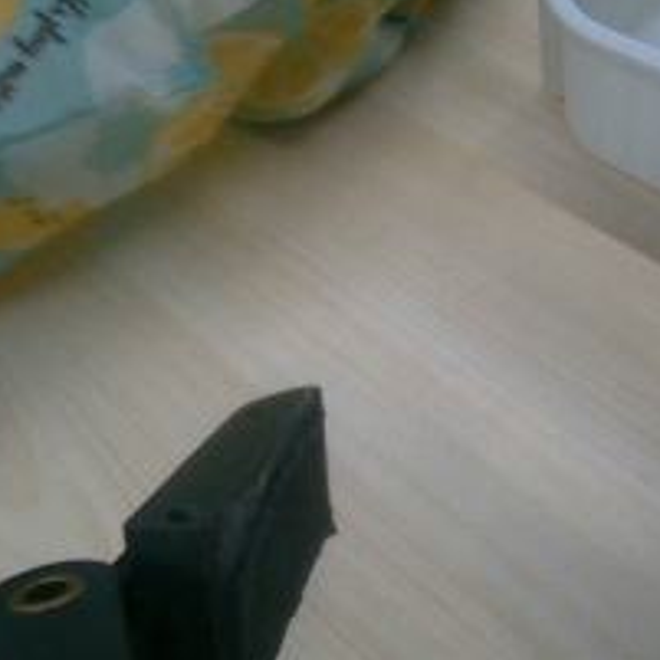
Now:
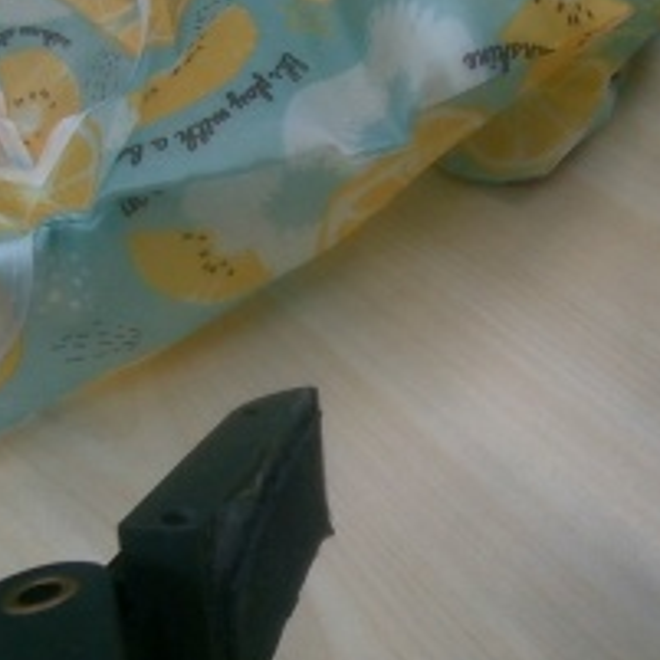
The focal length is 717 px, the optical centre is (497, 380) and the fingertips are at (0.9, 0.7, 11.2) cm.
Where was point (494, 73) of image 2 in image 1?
out of view
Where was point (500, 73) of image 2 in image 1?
out of view
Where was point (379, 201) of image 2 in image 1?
[201, 134]
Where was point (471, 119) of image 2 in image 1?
[261, 40]
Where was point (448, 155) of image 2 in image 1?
[256, 81]
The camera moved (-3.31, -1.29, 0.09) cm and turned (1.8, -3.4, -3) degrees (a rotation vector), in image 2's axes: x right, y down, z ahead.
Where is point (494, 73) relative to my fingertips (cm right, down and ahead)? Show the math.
In image 1: out of view, so can't triangulate
Estimated depth ≈ 15.5 cm
Right of the camera = (x - centre x) * depth / focal length = (494 - 497) * 15.5 / 717 = -0.1 cm
Down from the camera = (y - centre y) * depth / focal length = (73 - 380) * 15.5 / 717 = -6.6 cm
Offset = (right, down, depth) - fingertips = (-0.1, -6.6, 15.5) - (0.9, 0.7, 11.2) = (-1.0, -7.3, 4.3) cm
Is that point where the fingertips would close? no
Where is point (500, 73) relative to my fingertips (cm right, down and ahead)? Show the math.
In image 1: out of view, so can't triangulate
Estimated depth ≈ 15.6 cm
Right of the camera = (x - centre x) * depth / focal length = (500 - 497) * 15.6 / 717 = 0.1 cm
Down from the camera = (y - centre y) * depth / focal length = (73 - 380) * 15.6 / 717 = -6.7 cm
Offset = (right, down, depth) - fingertips = (0.1, -6.7, 15.6) - (0.9, 0.7, 11.2) = (-0.8, -7.4, 4.4) cm
Is that point where the fingertips would close? no
